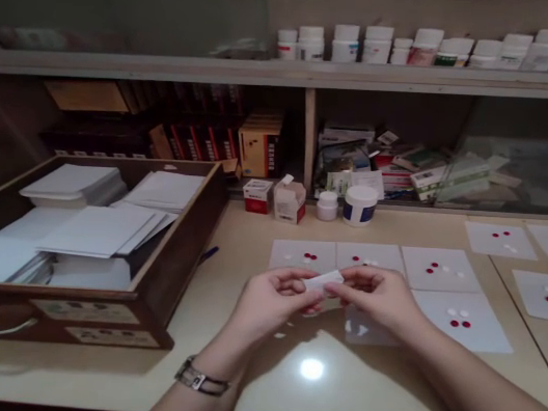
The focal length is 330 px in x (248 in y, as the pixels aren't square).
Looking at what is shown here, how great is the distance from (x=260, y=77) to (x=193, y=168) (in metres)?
0.239

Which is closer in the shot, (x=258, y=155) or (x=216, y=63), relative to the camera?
(x=216, y=63)

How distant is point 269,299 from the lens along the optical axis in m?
0.344

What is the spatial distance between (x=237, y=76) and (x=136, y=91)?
1.010 ft

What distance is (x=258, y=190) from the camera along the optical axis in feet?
1.859

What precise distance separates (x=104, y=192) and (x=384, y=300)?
0.497m

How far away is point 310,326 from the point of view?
16.14 inches

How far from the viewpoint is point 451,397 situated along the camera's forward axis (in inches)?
11.55

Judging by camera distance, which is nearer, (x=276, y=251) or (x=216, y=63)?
(x=216, y=63)

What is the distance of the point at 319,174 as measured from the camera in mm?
667

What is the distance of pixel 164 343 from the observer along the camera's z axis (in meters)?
0.395

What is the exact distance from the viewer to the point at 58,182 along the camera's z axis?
0.559m

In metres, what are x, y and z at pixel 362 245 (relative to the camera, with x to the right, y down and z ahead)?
(0.146, 0.086, 0.528)

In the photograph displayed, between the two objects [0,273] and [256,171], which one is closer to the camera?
[0,273]

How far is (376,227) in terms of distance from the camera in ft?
1.863

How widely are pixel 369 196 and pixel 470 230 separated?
21.1cm

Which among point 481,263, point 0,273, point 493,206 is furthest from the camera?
point 493,206

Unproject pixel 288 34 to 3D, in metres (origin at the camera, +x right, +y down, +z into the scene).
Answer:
(0.021, -0.308, 0.435)

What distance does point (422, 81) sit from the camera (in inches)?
16.10

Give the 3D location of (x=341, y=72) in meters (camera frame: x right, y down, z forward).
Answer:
(0.090, -0.233, 0.417)

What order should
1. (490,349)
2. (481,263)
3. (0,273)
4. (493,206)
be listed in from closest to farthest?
1. (490,349)
2. (0,273)
3. (481,263)
4. (493,206)

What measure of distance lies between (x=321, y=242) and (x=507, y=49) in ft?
1.459

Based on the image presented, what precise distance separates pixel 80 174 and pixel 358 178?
482 mm
